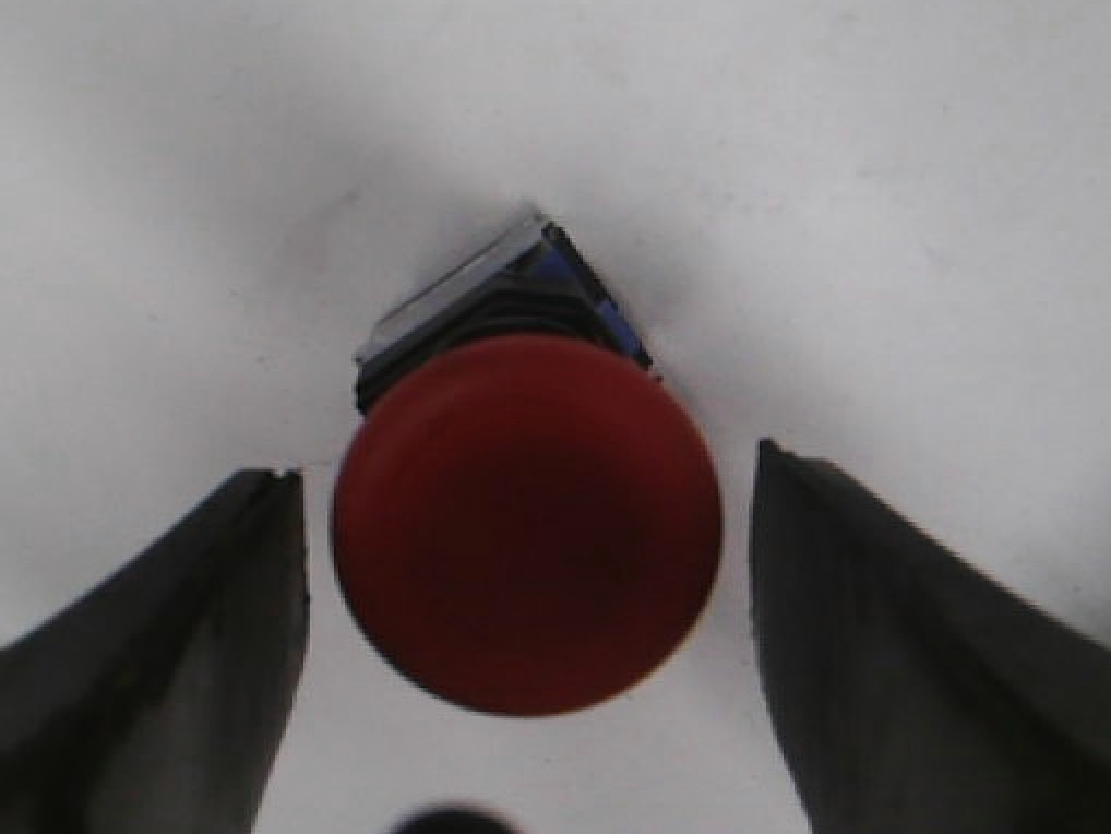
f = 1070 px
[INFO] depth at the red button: 10.2 cm
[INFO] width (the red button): 3.7 cm
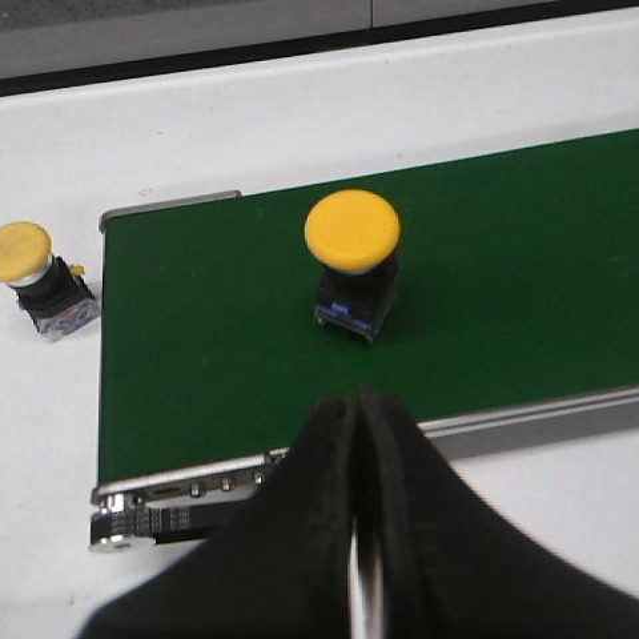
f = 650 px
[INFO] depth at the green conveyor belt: 33.5 cm
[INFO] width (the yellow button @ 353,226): 3.8 cm
